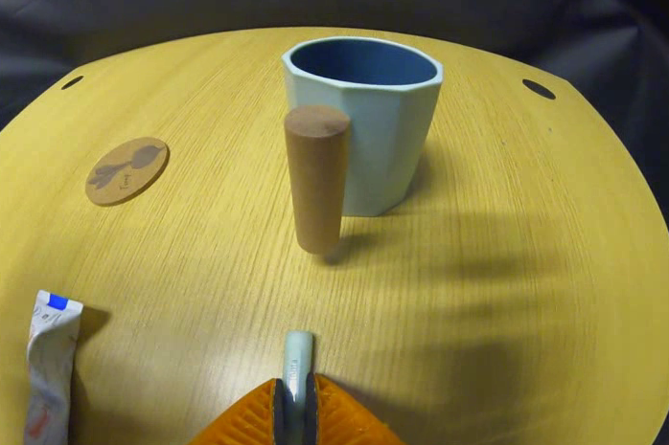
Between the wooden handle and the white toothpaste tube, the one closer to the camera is the wooden handle.
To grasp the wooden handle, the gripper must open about 21 millimeters.
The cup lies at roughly 156 millimeters from the camera.
